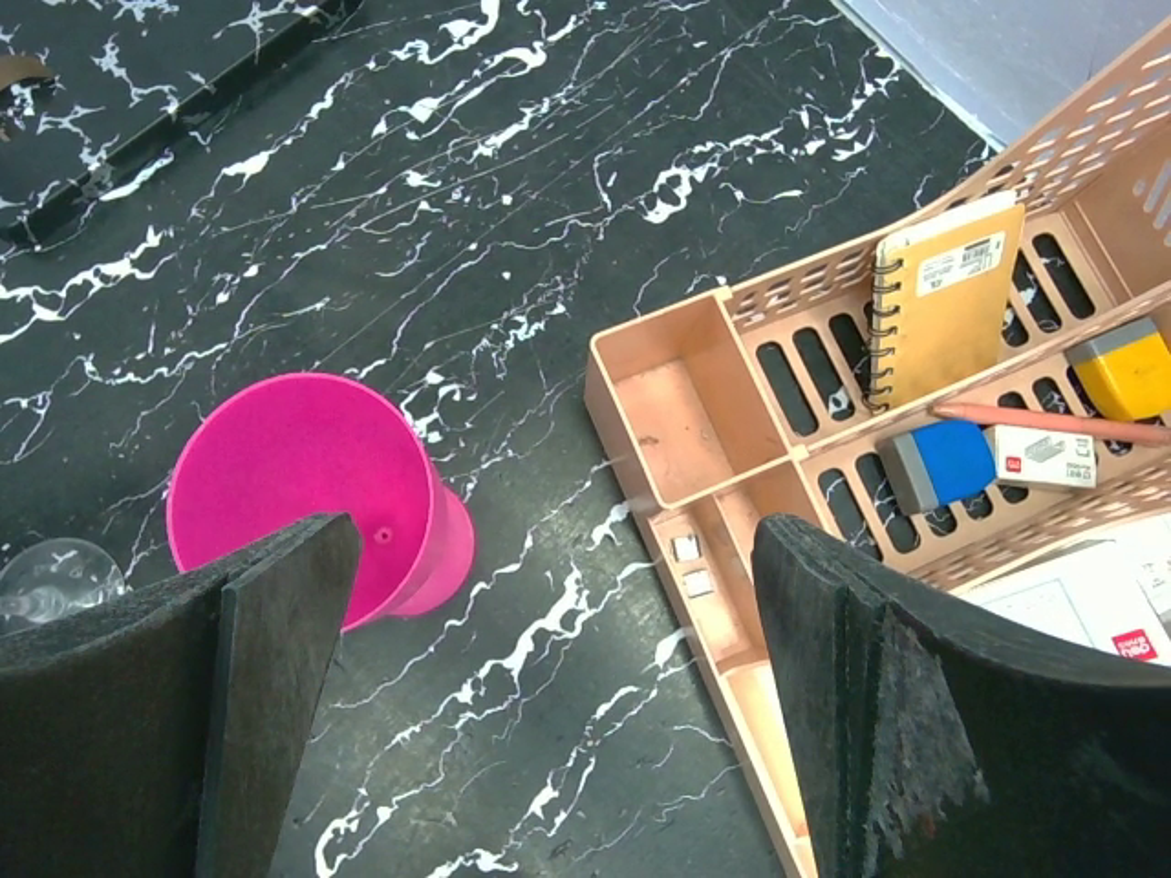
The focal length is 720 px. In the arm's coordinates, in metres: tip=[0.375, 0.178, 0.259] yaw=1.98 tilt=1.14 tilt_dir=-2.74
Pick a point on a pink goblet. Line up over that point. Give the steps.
Pink goblet: at (302, 483)
Where the gripper would land: (552, 592)
Error right in the picture ≈ -0.101 m
Error up in the picture ≈ 0.037 m
Picture right, in the arm's axes = (cos(yaw), sin(yaw)) = (cos(1.98), sin(1.98)) = (-0.398, 0.917)
Picture up, in the arm's axes = (-sin(yaw), cos(yaw)) = (-0.917, -0.398)
Move = error right · picture right + error up · picture up = -0.101 · (-0.398, 0.917) + 0.037 · (-0.917, -0.398) = (0.006, -0.107) m
Goal = tip + move = (0.375, 0.178) + (0.006, -0.107) = (0.381, 0.071) m
Length of the move = √(0.006² + (-0.107)²) = 0.107 m
Lined up before the move (within 0.02 m)? 0.107 ≥ 0.02, so no
